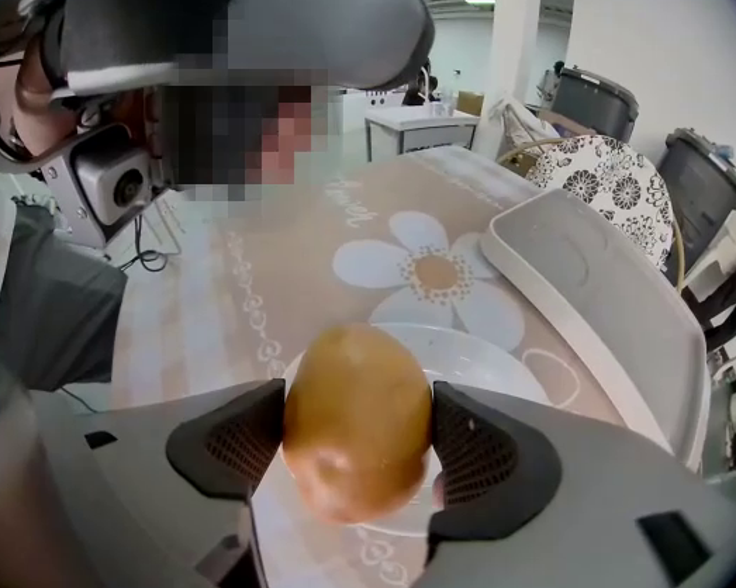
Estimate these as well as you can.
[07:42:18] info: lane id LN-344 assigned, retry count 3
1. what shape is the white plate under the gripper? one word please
round
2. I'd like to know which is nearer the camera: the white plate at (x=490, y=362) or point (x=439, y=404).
Point (x=439, y=404)
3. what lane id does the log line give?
LN-344
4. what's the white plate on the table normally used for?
serving or holding food
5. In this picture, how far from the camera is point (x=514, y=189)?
Approx. 27.4cm
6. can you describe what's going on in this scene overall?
a gripper is holding a yellowish-brown, potato-like object over a white plate on a table with a flower-patterned tablecloth. a grey tray or lid with a pale rim sits on the right side of the table. behind it is a bright room with a white table, dark grey bins and a black and white floral-patterned item.
